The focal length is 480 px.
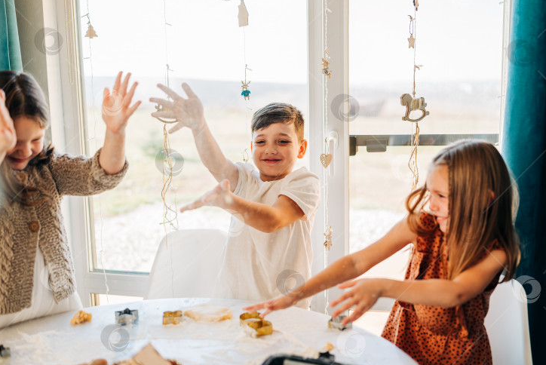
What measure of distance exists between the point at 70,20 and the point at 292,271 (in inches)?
33.8

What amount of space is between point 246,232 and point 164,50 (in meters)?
0.57

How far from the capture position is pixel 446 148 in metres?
0.94

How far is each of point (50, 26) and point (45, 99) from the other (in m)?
0.39

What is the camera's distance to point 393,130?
142cm

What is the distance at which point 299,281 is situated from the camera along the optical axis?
1230 mm

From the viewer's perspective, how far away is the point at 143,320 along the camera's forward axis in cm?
104

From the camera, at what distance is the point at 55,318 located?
100 cm

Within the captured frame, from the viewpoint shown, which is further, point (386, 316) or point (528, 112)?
point (386, 316)

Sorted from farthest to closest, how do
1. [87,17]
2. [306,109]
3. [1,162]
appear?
[306,109], [87,17], [1,162]

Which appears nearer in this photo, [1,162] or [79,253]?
[1,162]

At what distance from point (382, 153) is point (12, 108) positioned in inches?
40.1

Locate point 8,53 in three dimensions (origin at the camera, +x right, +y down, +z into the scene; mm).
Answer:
(-525, -256, 944)

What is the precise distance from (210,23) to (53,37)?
44 cm

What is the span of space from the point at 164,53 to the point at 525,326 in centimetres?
114

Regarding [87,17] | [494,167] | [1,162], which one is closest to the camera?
[1,162]

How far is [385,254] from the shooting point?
1085 mm

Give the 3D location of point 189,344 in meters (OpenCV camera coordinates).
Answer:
(-0.16, 0.32, 0.93)

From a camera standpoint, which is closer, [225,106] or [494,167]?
[494,167]

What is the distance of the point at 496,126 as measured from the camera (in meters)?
1.39

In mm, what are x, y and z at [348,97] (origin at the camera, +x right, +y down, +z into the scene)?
(227, -257, 1439)

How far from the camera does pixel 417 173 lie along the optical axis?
4.37 ft

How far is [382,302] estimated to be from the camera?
59.0 inches
